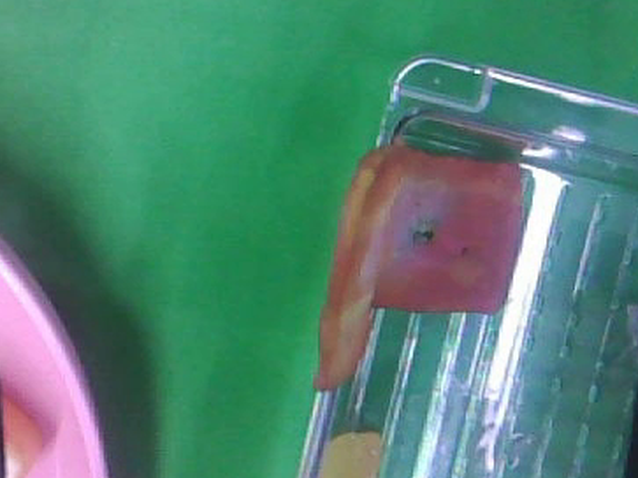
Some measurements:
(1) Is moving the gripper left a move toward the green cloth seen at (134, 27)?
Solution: Yes.
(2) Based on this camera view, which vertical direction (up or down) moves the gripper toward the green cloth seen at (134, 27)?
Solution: Up.
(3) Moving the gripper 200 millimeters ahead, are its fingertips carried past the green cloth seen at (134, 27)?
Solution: Yes.
